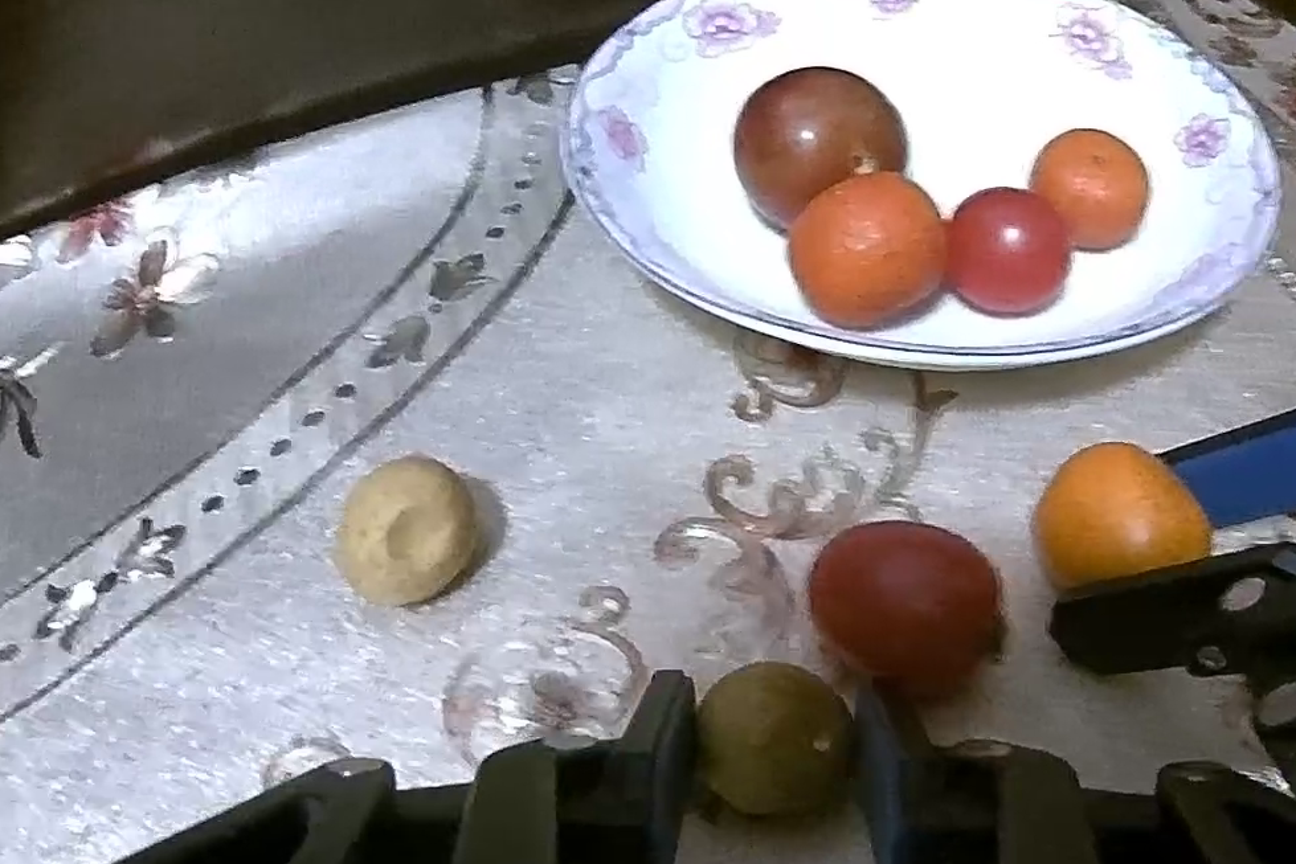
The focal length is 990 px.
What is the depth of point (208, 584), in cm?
18.1
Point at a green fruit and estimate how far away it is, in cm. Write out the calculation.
Location: (771, 724)
Endpoints: (775, 662), (775, 814)
Span in the image = 814 - 662 = 152 px
Real span: about 2.3 cm
Depth = focal length * real span / span in the image = 990 * 2.3 / 152 = 15.0 cm
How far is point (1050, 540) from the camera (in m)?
0.175
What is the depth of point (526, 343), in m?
0.224
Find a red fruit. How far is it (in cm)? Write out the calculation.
Location: (1006, 241)
Endpoints: (1008, 188), (1008, 314)
Span in the image = 314 - 188 = 126 px
Real span: about 2.8 cm
Depth = focal length * real span / span in the image = 990 * 2.8 / 126 = 22.0 cm
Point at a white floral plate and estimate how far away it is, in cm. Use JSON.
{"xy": [992, 61], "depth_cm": 27.8}
